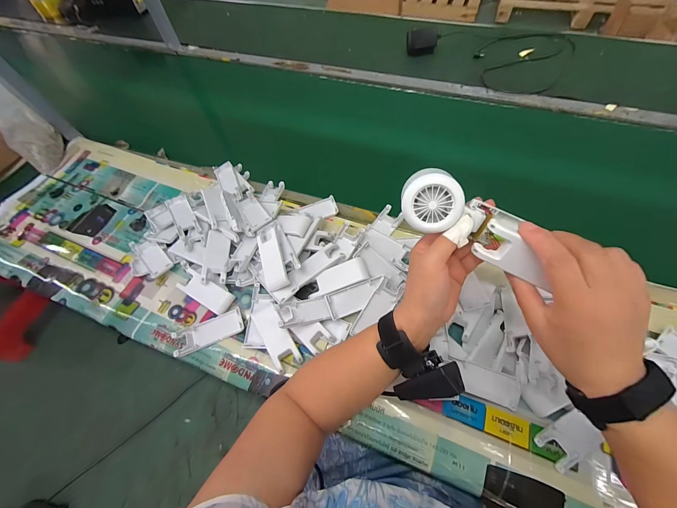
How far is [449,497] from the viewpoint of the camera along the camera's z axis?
41.9 cm

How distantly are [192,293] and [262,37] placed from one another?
87.1cm

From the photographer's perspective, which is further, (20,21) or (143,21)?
(20,21)

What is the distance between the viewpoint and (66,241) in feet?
1.847

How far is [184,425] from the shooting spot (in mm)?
1058

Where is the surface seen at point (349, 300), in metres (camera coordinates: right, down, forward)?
(0.016, 0.071, 0.441)

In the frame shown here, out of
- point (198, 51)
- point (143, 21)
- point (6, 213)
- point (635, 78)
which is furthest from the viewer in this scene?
point (143, 21)

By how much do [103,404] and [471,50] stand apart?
6.369 ft

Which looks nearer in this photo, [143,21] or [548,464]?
[548,464]

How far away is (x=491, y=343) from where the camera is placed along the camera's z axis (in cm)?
39.2

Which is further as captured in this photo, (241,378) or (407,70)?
(407,70)

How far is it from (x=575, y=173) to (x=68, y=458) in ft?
6.622

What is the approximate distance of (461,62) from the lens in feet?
2.492

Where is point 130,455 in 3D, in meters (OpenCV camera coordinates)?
(-0.740, 0.718, 1.019)

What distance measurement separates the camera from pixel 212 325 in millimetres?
452

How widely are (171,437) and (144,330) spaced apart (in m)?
0.850

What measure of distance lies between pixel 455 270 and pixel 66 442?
5.713ft

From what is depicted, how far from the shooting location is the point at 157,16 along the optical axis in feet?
2.764

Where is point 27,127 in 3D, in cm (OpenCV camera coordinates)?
(-69.2, -28.2, 63.7)

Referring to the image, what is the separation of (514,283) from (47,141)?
96.1 cm

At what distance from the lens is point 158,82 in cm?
135.4

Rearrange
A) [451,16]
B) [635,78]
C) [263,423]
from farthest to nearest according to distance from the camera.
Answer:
[451,16], [635,78], [263,423]

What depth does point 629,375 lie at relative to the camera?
0.712 ft
